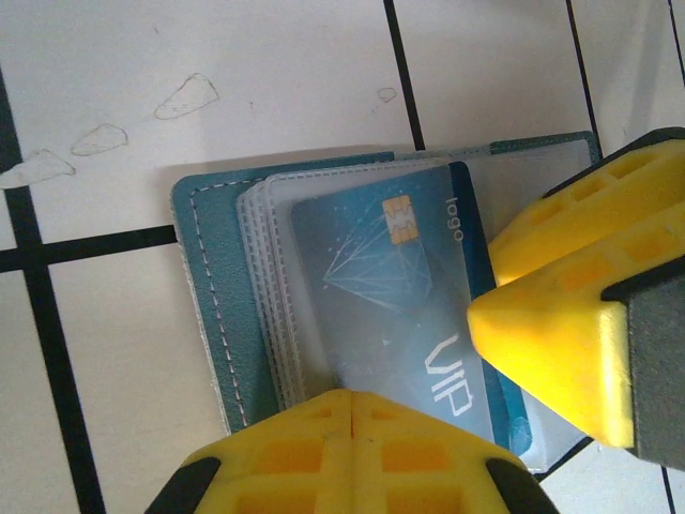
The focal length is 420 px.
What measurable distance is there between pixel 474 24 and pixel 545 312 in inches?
4.32

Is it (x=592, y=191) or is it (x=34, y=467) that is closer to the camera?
(x=34, y=467)

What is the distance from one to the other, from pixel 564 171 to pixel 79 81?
6.00 inches

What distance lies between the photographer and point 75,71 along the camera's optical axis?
0.08 m

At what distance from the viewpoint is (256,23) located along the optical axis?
0.10 meters

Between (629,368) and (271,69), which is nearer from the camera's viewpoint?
(629,368)

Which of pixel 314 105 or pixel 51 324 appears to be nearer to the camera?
pixel 51 324

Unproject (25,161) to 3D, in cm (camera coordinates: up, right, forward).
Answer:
(1.8, -5.9, 7.8)

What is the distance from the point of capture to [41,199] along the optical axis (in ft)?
0.26

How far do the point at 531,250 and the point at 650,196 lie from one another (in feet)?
0.10

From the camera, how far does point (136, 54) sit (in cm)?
8.9

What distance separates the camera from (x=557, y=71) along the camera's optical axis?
16.7 centimetres

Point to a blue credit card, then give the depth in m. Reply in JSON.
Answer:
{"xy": [396, 290], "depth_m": 0.103}

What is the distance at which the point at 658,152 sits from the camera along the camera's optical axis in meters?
0.11

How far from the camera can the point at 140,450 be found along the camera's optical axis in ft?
0.27

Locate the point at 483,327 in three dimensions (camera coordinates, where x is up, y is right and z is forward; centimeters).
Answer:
(-1.6, 3.5, 10.2)

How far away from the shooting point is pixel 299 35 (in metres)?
0.11

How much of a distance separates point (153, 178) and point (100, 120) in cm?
1.5
